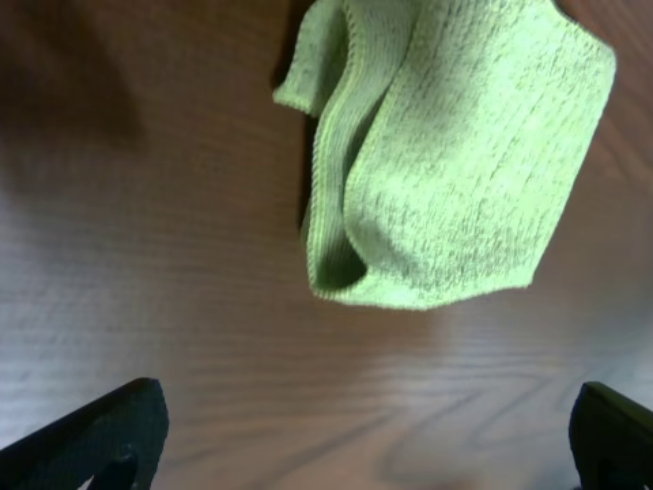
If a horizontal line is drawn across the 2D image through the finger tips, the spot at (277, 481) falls below it.
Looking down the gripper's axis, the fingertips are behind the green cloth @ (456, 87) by 9.4 cm.
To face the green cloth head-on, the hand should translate 3.3 cm right and 5.4 cm up.
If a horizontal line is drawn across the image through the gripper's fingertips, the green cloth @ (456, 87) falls above it.
